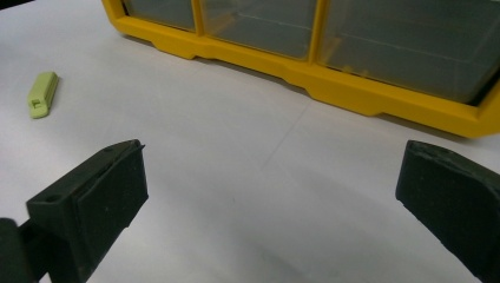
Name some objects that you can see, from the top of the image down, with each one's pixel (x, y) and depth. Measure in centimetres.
1. yellow storage bin: [427, 63], 17.3 cm
2. green plastic clip: [40, 97], 22.0 cm

